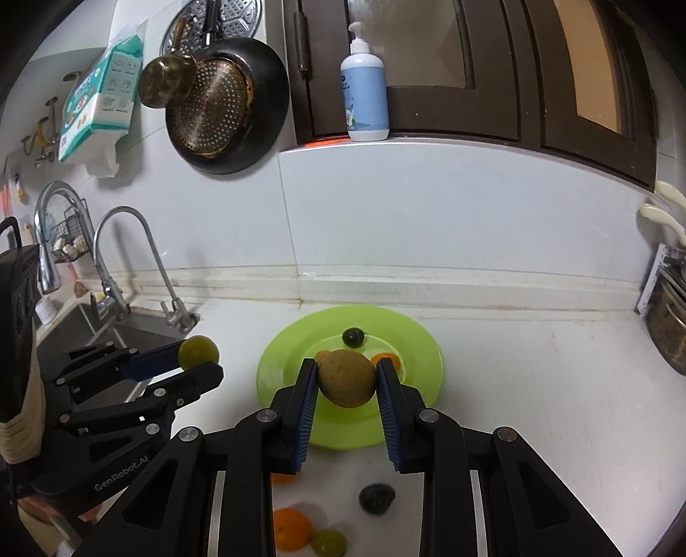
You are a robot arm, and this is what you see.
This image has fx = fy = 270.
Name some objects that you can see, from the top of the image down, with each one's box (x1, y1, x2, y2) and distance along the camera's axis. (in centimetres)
- black frying pan: [165, 37, 289, 174], 25.7 cm
- chrome faucet: [93, 206, 196, 333], 41.0 cm
- green plate: [256, 305, 443, 450], 23.6 cm
- dark purple fruit: [342, 327, 364, 348], 32.7 cm
- orange fruit: [271, 473, 296, 485], 18.5 cm
- dark purple fruit: [359, 483, 396, 515], 16.1 cm

